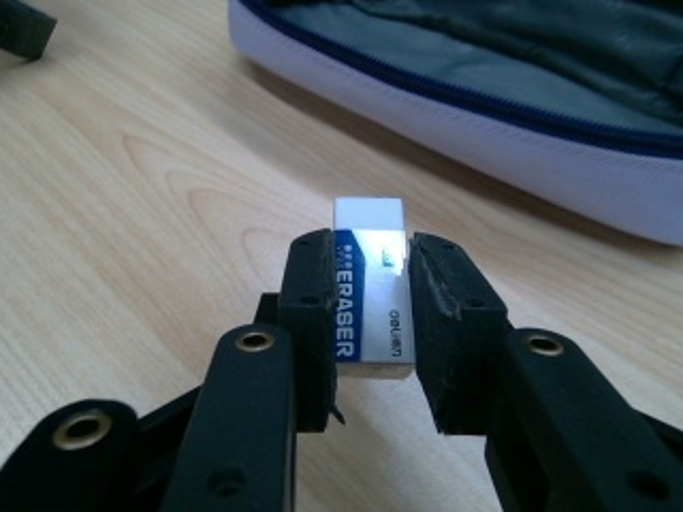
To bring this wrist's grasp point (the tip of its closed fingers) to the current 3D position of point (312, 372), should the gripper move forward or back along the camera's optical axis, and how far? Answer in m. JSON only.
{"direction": "back", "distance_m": 0.035}

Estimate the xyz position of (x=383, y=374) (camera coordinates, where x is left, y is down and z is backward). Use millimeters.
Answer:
(-8, 24, -96)

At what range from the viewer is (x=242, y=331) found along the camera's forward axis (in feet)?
0.242

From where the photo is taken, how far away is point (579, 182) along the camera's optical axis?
14.8 cm

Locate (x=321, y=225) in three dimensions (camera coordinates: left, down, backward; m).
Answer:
(0.008, -0.011, -0.171)

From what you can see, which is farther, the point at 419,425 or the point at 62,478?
the point at 419,425

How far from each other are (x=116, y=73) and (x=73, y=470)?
21.9cm

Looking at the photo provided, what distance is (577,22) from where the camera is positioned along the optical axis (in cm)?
21.1

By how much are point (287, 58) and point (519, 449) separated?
0.161 meters

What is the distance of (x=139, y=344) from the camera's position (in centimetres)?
14.0

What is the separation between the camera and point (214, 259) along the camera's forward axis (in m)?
0.159

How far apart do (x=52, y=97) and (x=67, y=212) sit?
7.6 cm

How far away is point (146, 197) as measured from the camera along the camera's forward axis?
0.573 feet

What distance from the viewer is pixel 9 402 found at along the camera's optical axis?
127 mm

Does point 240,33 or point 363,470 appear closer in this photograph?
point 363,470

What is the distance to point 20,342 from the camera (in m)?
0.138

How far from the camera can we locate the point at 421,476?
4.77 inches

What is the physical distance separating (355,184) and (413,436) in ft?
0.319

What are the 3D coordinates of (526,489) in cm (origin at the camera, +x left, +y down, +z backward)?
(-2.6, 3.3, -6.5)

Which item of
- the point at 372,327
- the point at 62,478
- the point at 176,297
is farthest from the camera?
the point at 176,297

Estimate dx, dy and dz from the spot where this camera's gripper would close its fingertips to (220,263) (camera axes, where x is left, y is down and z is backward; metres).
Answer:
(0.048, -0.004, -0.046)

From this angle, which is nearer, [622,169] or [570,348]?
[570,348]

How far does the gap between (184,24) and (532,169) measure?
0.204 m

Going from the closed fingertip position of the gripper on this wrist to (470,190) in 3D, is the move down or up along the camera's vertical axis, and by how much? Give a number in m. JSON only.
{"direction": "up", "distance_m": 0.032}

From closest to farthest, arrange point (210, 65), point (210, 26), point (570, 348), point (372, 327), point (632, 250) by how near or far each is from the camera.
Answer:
point (570, 348), point (372, 327), point (632, 250), point (210, 65), point (210, 26)

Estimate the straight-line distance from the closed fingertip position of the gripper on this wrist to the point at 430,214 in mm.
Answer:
73

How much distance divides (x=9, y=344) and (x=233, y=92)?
139 millimetres
